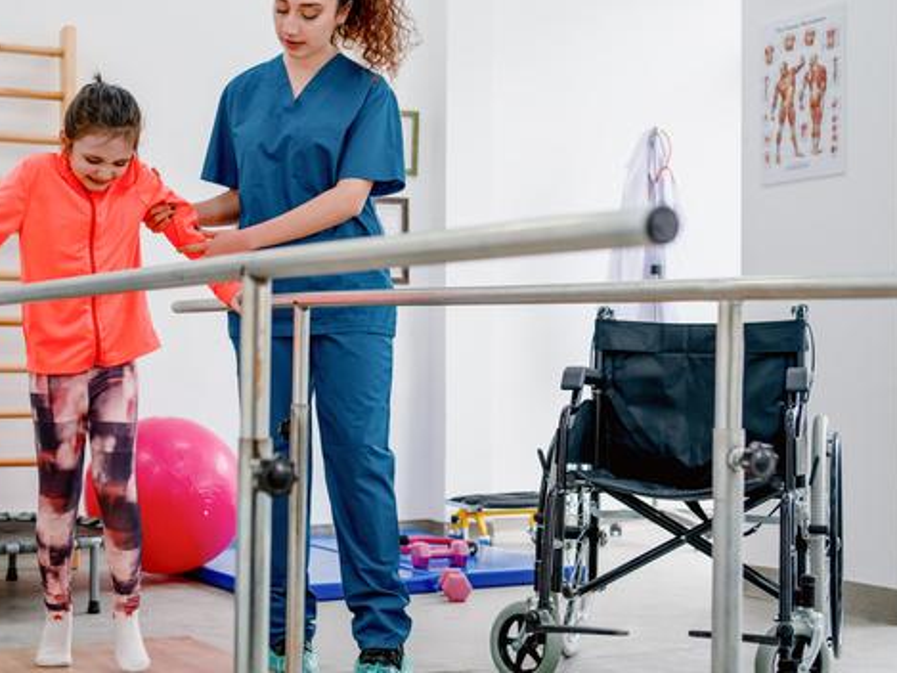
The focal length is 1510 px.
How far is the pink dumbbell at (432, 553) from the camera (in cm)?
482.4
